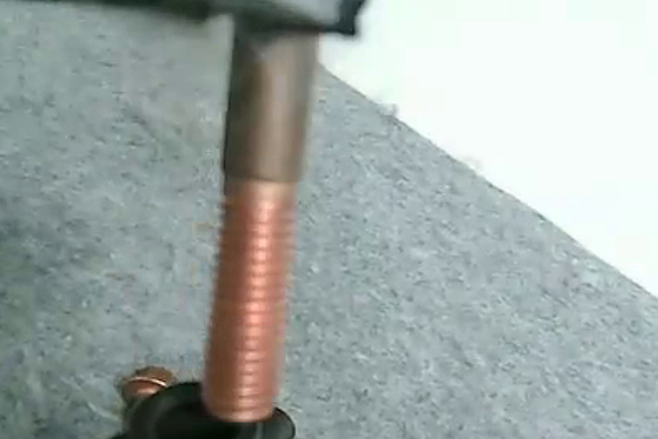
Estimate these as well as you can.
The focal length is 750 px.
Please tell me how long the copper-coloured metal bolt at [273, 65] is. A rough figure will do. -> 2 inches
